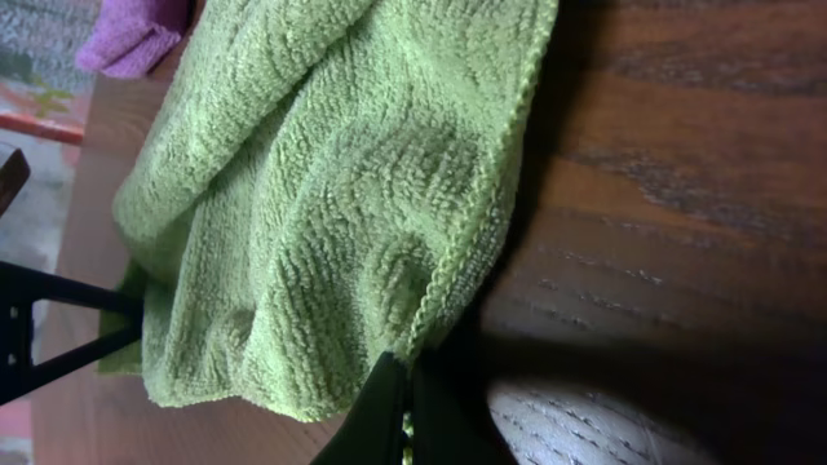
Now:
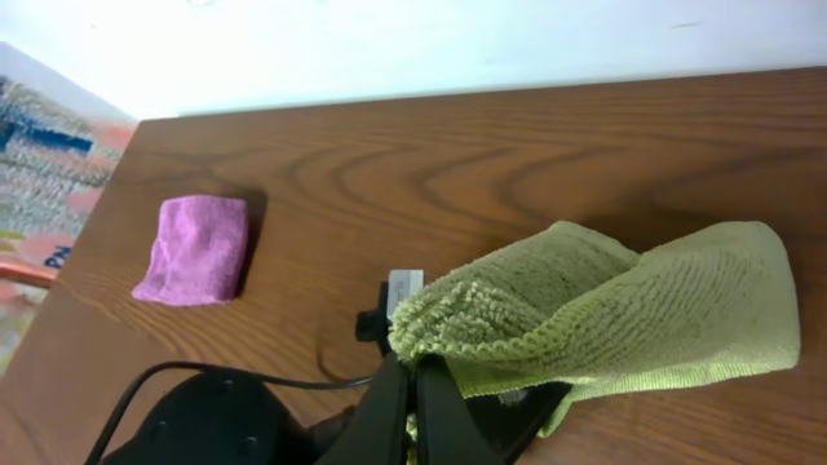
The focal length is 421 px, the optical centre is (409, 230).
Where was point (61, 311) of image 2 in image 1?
[86, 149]
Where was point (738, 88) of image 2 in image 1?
out of view
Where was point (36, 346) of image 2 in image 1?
[77, 190]
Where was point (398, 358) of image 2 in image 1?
on the gripper
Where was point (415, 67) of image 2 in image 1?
out of view
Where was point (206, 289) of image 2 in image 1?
[130, 9]
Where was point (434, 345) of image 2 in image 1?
moved
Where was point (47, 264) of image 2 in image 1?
hidden
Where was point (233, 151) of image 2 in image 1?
out of view
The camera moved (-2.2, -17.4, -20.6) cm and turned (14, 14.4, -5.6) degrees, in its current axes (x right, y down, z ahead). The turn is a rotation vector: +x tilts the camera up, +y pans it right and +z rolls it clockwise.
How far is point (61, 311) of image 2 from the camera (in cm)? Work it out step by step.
Same point in image 1: (86, 149)
Lens distortion: small
Corrected for the turn = (86, 149) rotated by (-14, -14.4, 5.6) degrees = (-104, 201)
Shift in x = -104 − 61 = -165 px
Pixels from centre = -104 − 409 = -513 px
Depth = (focal length × move right − pixels from centre × move ahead) ÷ shift = (421 × (-2.2) − (-513) × (-20.6)) ÷ (-165) = (-926.2 − 10567.8) ÷ (-165) = -11494 ÷ (-165) = 69.7 cm
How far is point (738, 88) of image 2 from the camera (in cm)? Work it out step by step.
Same point in image 1: out of view, so can't triangulate
Estimated depth ≈ 29.8 cm
